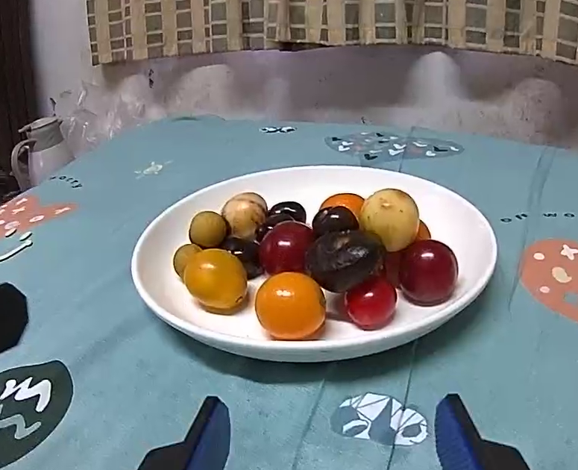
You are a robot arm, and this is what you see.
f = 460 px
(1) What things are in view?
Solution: White dish, assorted round fruits, patterned cloth, white jug, checked curtain, clear plastic, gripper fingers
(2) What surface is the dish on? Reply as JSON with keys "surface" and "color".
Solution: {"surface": "patterned cloth", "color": "blue-green"}
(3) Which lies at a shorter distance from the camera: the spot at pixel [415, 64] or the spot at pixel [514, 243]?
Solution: Pretty sure it's the spot at pixel [514, 243].
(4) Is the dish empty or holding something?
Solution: Holding something
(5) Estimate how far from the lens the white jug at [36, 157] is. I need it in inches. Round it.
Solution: Roughly 38 inches from the viewpoint.
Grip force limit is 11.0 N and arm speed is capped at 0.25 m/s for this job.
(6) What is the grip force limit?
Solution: The grip force limit is 11.0 N.
